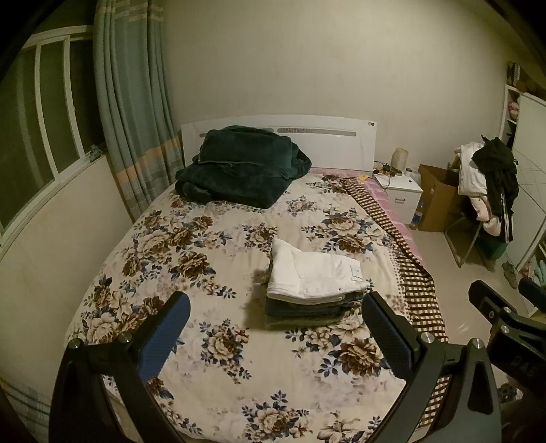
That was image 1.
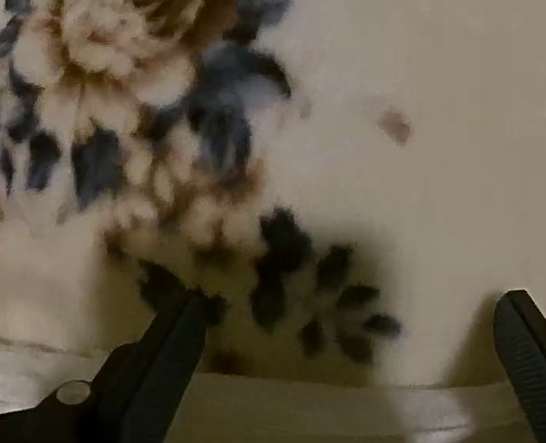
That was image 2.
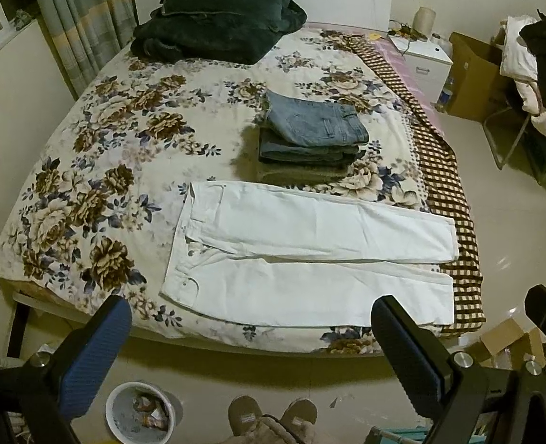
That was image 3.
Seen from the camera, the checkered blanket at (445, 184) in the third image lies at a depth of 2.9 feet.
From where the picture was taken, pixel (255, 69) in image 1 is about 4.5 feet away.
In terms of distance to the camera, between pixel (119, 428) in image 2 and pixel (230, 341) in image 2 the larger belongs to pixel (230, 341) in image 2.
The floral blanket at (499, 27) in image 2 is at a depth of 0.4 feet.
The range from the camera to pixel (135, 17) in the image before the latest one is 0.6 feet.
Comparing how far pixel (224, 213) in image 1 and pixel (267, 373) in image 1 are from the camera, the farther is pixel (224, 213) in image 1.
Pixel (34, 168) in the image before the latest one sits 0.6 feet from the camera.
